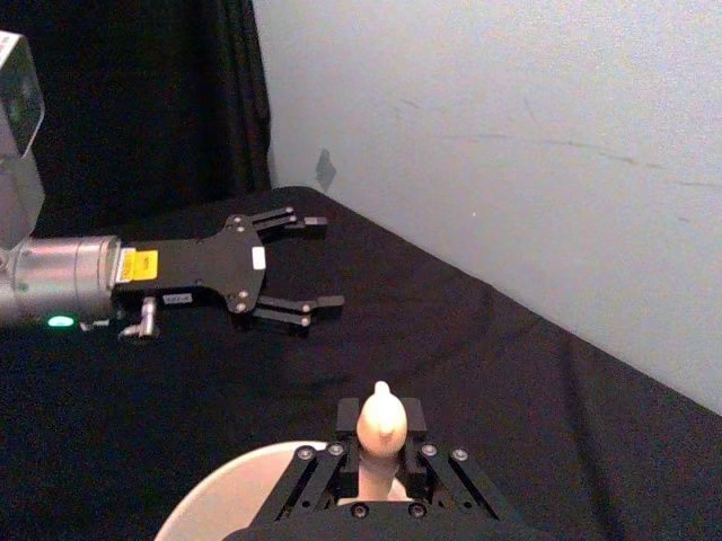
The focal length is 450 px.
In terms of depth, which comes first from the camera: pixel x=359, y=156 or pixel x=173, y=411?
Pixel x=173, y=411
please estimate depth for pixel x=194, y=466
Approx. 317 mm
From this vantage point, how far off is pixel x=625, y=160?
Approx. 358 mm
Estimate how far from the lens pixel x=665, y=234 is.
Approx. 350 mm
what depth is pixel x=177, y=401 at
Approx. 372 mm
How far back from the lens is pixel x=483, y=408?
Approx. 359 mm
